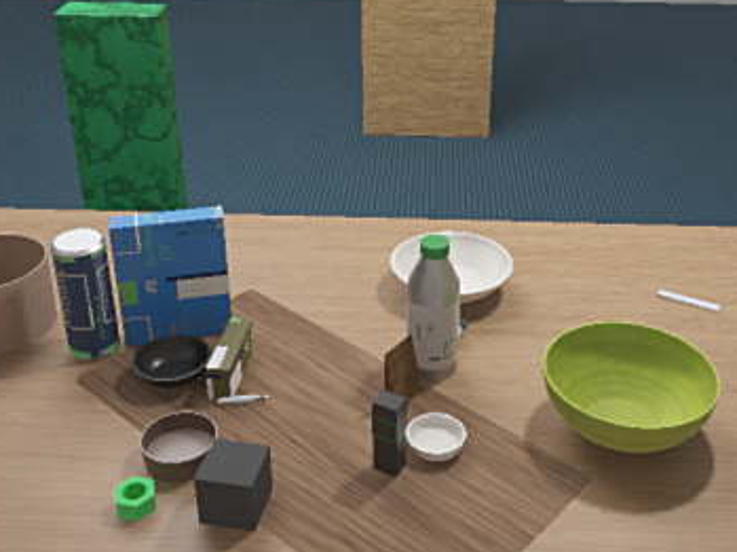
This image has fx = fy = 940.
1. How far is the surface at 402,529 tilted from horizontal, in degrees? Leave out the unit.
0
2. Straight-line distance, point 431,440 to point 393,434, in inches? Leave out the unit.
2.8
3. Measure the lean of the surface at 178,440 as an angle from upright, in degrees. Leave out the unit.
88
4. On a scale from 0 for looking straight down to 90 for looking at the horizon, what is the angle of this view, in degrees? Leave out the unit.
59
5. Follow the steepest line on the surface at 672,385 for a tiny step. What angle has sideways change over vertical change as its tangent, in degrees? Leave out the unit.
43
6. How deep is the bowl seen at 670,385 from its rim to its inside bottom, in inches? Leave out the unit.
2.5
